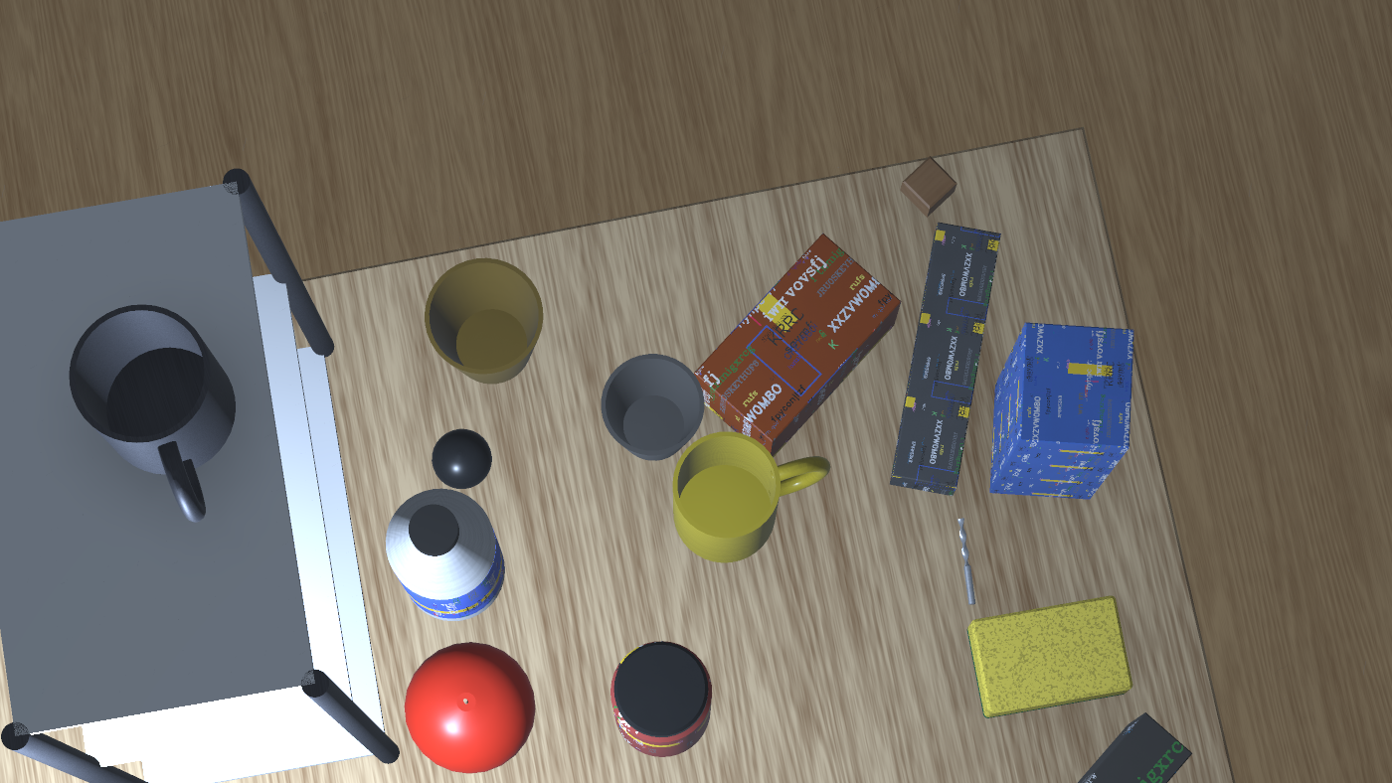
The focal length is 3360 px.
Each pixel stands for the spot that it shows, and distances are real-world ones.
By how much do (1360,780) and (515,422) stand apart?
3.348ft

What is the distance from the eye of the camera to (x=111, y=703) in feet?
5.735

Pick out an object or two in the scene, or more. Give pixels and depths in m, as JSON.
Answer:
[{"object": "cube", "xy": [928, 186], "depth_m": 2.231}, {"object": "cup", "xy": [484, 319], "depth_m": 2.235}]

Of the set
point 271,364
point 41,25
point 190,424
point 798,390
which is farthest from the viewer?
point 41,25

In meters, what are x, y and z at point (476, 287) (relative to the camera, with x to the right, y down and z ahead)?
(-0.143, -0.068, 2.193)

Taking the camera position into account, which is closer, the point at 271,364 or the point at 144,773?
the point at 271,364

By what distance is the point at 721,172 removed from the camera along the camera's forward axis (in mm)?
3003

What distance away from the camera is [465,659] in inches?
83.76

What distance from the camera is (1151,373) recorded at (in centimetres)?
297.0

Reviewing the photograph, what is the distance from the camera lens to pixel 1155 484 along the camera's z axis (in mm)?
2220

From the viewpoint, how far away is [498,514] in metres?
2.215

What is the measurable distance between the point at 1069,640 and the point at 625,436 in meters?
0.320

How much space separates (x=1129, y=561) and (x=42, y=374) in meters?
0.774

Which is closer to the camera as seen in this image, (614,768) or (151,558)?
(151,558)

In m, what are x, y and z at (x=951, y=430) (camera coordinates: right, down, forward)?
(0.166, 0.026, 2.189)

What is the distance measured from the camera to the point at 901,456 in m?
2.186

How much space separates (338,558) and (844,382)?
354mm

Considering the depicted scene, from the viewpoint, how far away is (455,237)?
9.813ft
